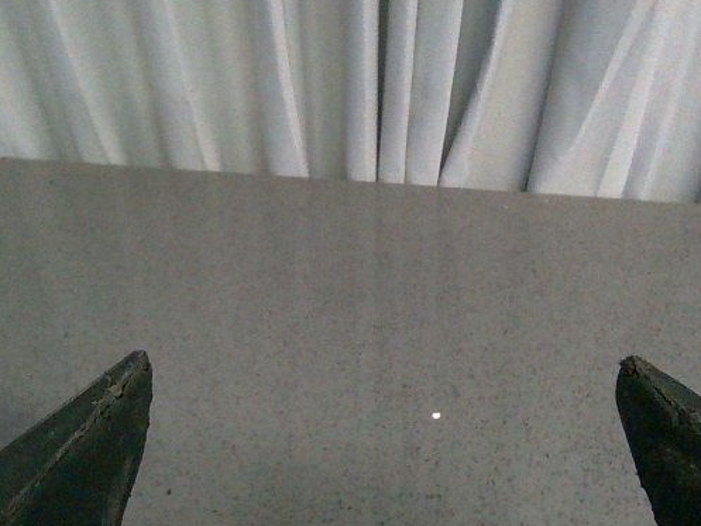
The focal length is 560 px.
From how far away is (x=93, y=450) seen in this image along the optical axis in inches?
3.09

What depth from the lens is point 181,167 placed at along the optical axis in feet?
2.430

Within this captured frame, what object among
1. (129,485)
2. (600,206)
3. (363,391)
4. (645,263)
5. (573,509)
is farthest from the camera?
(600,206)

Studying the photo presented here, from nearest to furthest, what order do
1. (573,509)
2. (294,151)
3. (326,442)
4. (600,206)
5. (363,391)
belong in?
(573,509) → (326,442) → (363,391) → (600,206) → (294,151)

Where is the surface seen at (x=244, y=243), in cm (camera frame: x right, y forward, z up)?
(-11.0, 58.3, 2.1)

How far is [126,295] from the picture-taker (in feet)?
1.670

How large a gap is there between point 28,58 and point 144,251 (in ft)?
1.222

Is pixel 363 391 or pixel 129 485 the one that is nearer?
pixel 129 485

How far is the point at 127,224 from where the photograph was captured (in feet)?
2.027

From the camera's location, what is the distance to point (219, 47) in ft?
2.117

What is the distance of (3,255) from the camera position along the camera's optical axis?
1.862 ft

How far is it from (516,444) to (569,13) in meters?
0.408

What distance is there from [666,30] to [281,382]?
467 mm

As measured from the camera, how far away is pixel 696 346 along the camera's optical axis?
44.2cm

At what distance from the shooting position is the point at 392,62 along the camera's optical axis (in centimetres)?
58.5

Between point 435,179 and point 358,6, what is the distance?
212 millimetres

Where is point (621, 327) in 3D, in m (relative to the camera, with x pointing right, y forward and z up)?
(0.220, 0.461, -0.053)

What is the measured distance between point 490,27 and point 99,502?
1.839 ft

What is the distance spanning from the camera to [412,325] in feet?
1.541

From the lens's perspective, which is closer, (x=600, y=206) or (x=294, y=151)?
(x=600, y=206)

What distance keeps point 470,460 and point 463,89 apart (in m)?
0.390

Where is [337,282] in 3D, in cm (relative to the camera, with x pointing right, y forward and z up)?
(-1.2, 52.1, -1.8)

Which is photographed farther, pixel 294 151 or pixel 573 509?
pixel 294 151
